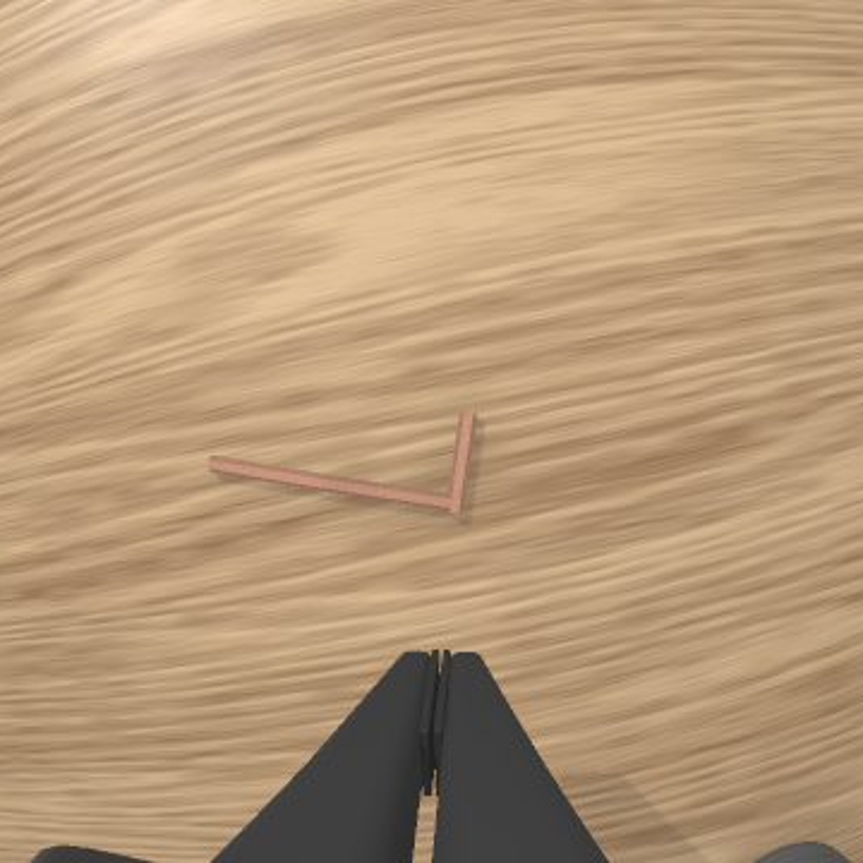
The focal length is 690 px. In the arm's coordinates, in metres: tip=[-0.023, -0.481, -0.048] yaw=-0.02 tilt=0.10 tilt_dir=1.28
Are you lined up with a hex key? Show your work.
Hex key: at (367, 487)
Going straight down, the gripper lands at: (447, 610)
Gap right in the picture ≈ -0.021 m
Gap up in the picture ≈ 0.035 m
Picture right, in the arm's axes = (cos(yaw), sin(yaw)) = (cos(-0.02), sin(-0.02)) = (1.000, -0.020)
Picture up, in the arm's axes = (-sin(yaw), cos(yaw)) = (0.020, 1.000)
Move = gap right * picture right + gap up * picture up = -0.021 * (1.000, -0.020) + 0.035 * (0.020, 1.000) = (-0.020, 0.035) m
Target = tip + move = (-0.023, -0.481) + (-0.020, 0.035) = (-0.043, -0.446) m
Distance to move = sqrt((-0.020)^2 + 0.035^2) = 0.040 m
Lined up (within 0.02 m)? 0.040 >= 0.02, so no
